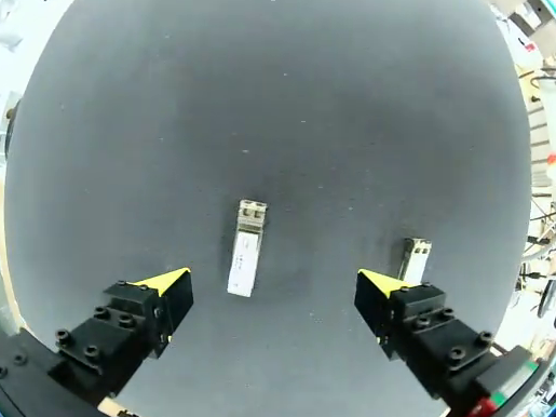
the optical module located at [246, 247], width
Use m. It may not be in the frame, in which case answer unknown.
0.015 metres
